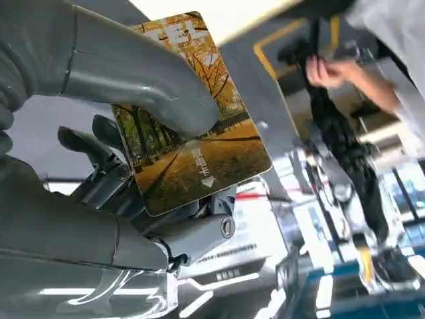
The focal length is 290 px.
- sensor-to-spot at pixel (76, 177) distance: 11.7 ft
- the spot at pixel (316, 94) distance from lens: 6.7 ft
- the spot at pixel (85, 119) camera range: 7.4 ft
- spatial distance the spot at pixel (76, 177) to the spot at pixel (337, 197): 10.1 ft
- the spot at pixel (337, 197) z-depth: 5.4 ft
